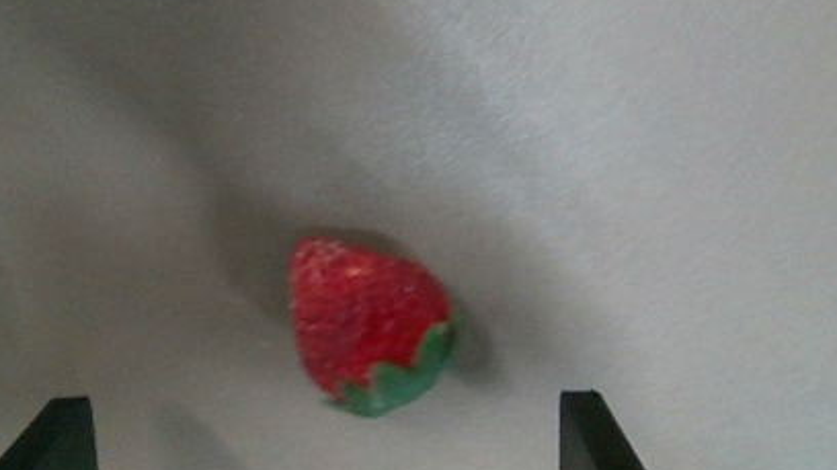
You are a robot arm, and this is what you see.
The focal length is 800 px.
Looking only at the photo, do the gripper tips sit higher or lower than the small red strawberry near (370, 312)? lower
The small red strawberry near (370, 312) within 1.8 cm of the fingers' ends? no
